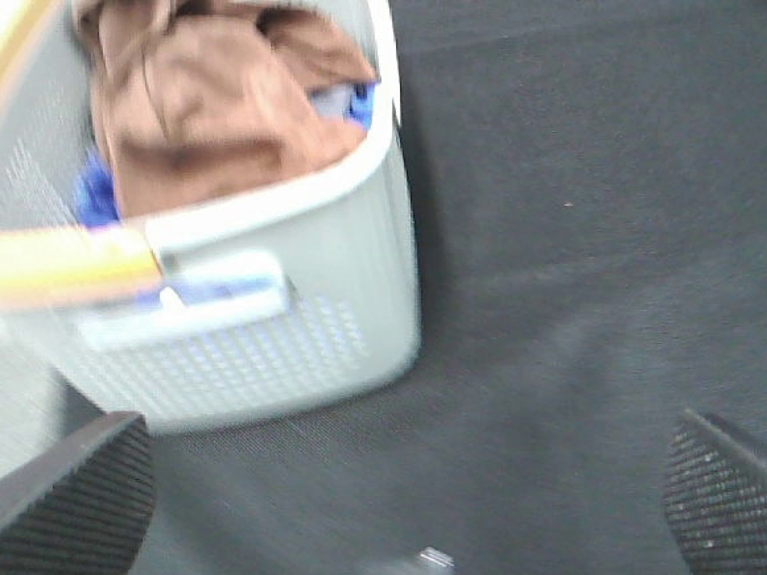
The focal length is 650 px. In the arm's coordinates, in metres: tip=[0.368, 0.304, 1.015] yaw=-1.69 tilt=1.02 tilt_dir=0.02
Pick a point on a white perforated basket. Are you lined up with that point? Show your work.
White perforated basket: pixel (310, 318)
Where the gripper would land if it went straight down: below the image
Offset right in the image ≈ -0.095 m
Offset up in the image ≈ 0.162 m
Image right, in the arm's axes = (cos(yaw), sin(yaw)) = (cos(-1.69), sin(-1.69)) = (-0.119, -0.993)
Image up, in the arm's axes = (-sin(yaw), cos(yaw)) = (0.993, -0.119)
Move = offset right · image right + offset up · image up = -0.095 · (-0.119, -0.993) + 0.162 · (0.993, -0.119) = (0.172, 0.075) m
New position = tip + move = (0.368, 0.304) + (0.172, 0.075) = (0.540, 0.379) m
Distance to move = √(0.172² + 0.075²) = 0.188 m
Lined up (within 0.02 m)? 0.188 ≥ 0.02, so no
